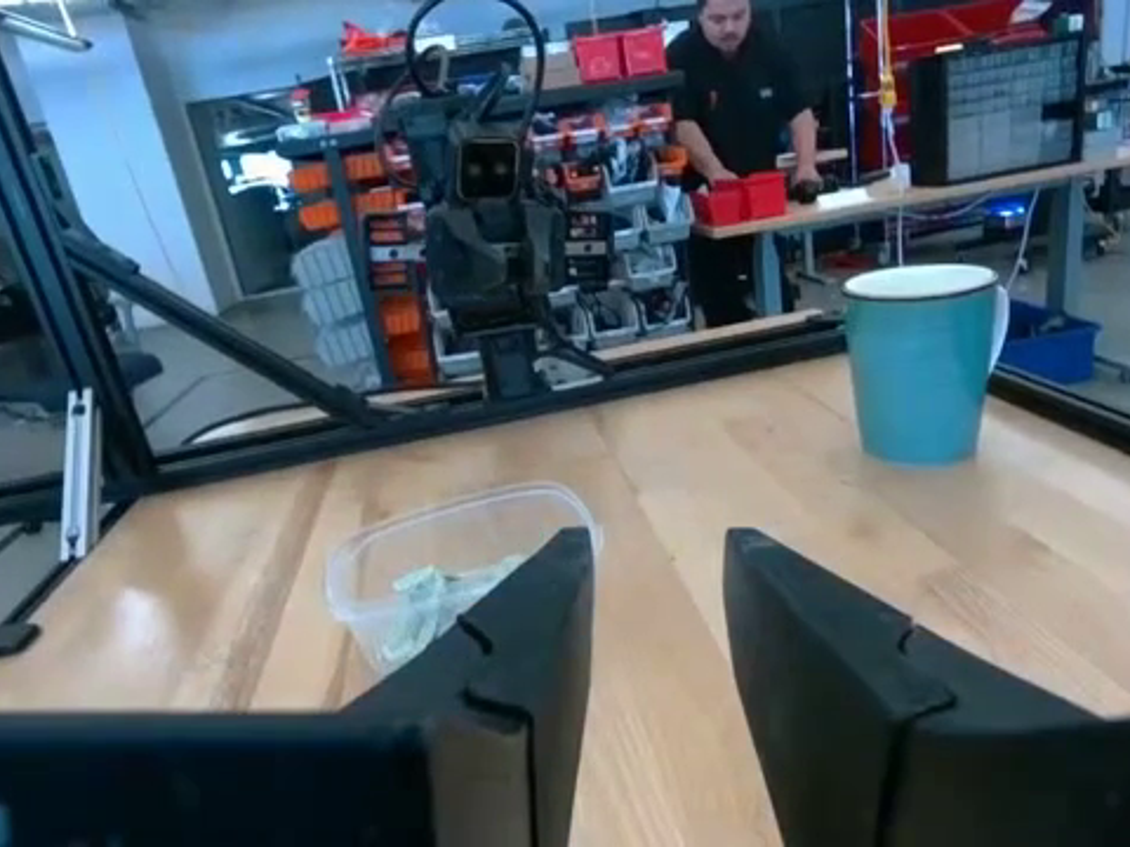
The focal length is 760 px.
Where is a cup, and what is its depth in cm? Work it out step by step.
Location: (931, 309)
Edges: (926, 268), (934, 465)
Size in pixels = sqrt((934 - 926)**2 + (465 - 268)**2) = 197 px
Physical size ~ 13.0 cm
Depth = focal length * physical size / size in pixels = 760 * 13.0 / 197 = 50.2 cm
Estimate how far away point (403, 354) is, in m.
2.57
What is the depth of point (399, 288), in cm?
249.9
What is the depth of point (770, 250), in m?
2.39
